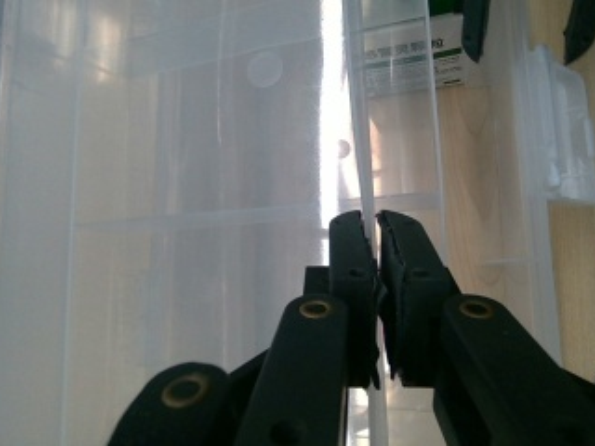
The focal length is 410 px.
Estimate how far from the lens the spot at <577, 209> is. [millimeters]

233 mm

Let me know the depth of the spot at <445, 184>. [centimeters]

26.3 cm

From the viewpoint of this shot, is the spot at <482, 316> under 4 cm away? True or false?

false

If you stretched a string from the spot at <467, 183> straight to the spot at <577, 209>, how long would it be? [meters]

0.067 m

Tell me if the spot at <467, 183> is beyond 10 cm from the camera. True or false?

true

